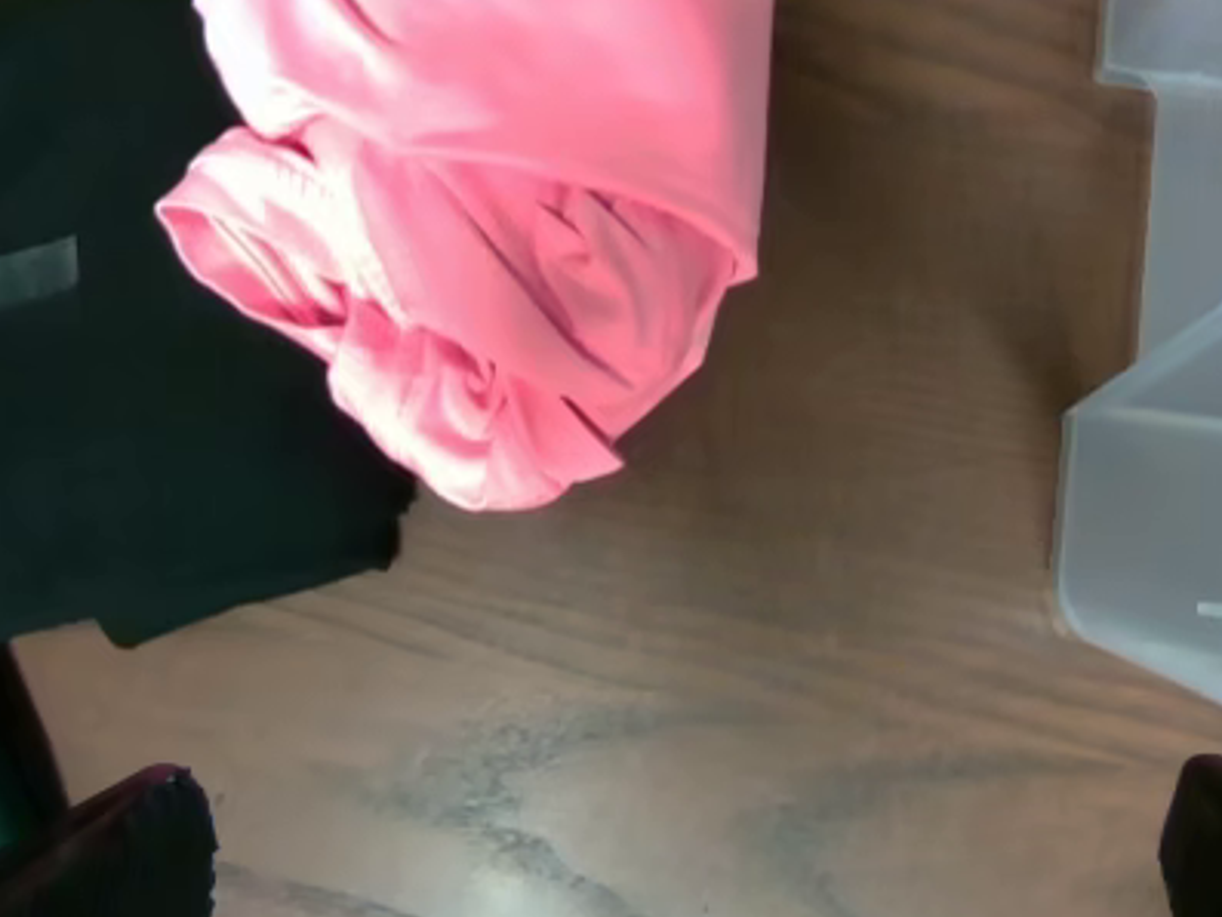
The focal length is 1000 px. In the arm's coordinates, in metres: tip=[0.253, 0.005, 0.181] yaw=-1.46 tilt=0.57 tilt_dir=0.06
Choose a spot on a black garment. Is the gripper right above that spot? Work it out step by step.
Black garment: at (136, 484)
Where the gripper would land: (639, 656)
Offset right in the picture ≈ -0.128 m
Offset up in the picture ≈ 0.044 m
Picture right, in the arm's axes = (cos(yaw), sin(yaw)) = (cos(-1.46), sin(-1.46)) = (0.111, -0.994)
Picture up, in the arm's axes = (-sin(yaw), cos(yaw)) = (0.994, 0.111)
Move = offset right · picture right + offset up · picture up = -0.128 · (0.111, -0.994) + 0.044 · (0.994, 0.111) = (0.030, 0.132) m
New position = tip + move = (0.253, 0.005) + (0.030, 0.132) = (0.283, 0.137) m
Length of the move = √(0.030² + 0.132²) = 0.135 m
Lined up (within 0.02 m)? 0.135 ≥ 0.02, so no
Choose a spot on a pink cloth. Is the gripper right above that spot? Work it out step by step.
Pink cloth: at (469, 213)
Where the gripper would land: (639, 656)
Offset right in the picture ≈ -0.044 m
Offset up in the picture ≈ 0.112 m
Picture right, in the arm's axes = (cos(yaw), sin(yaw)) = (cos(-1.46), sin(-1.46)) = (0.111, -0.994)
Picture up, in the arm's axes = (-sin(yaw), cos(yaw)) = (0.994, 0.111)
Move = offset right · picture right + offset up · picture up = -0.044 · (0.111, -0.994) + 0.112 · (0.994, 0.111) = (0.106, 0.056) m
New position = tip + move = (0.253, 0.005) + (0.106, 0.056) = (0.359, 0.061) m
Length of the move = √(0.106² + 0.056²) = 0.120 m
Lined up (within 0.02 m)? 0.120 ≥ 0.02, so no
